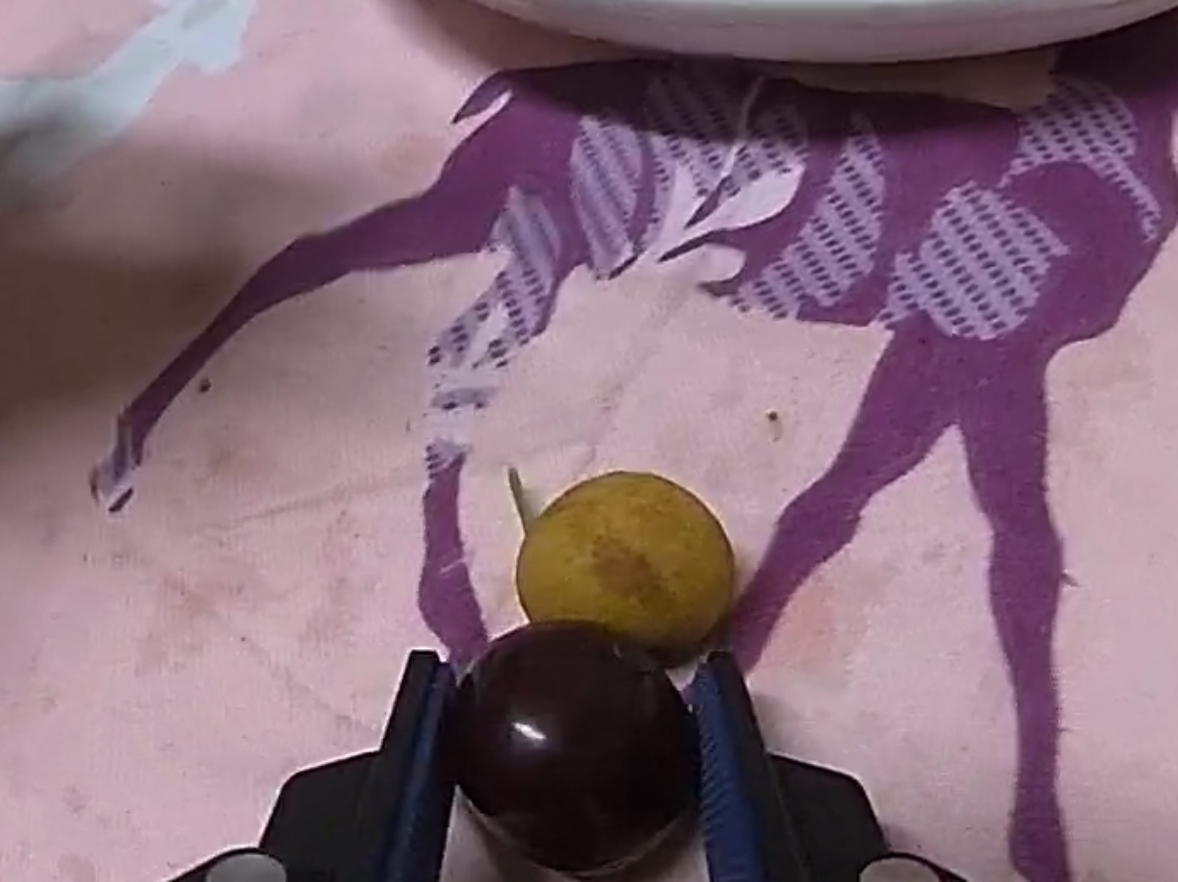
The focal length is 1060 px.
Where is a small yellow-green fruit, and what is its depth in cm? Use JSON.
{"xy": [626, 564], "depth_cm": 12.5}
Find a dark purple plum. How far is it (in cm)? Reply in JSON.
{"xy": [575, 770], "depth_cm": 10.9}
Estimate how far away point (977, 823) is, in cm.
11.5
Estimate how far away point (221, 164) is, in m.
0.217
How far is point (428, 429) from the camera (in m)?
0.165
